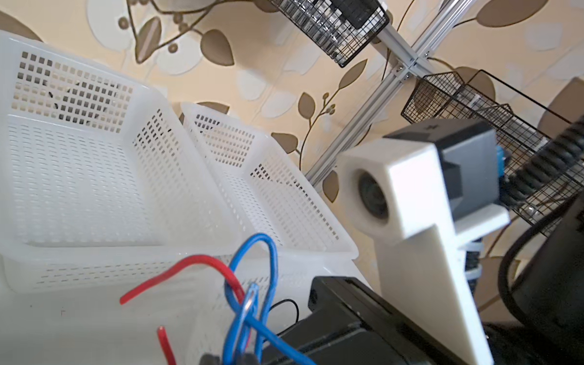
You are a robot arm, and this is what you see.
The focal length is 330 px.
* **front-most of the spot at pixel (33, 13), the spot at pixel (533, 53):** the spot at pixel (33, 13)
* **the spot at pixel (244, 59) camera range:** 625 mm
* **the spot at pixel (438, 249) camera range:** 128 mm
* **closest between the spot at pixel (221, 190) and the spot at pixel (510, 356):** the spot at pixel (510, 356)
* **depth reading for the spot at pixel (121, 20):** 457 mm
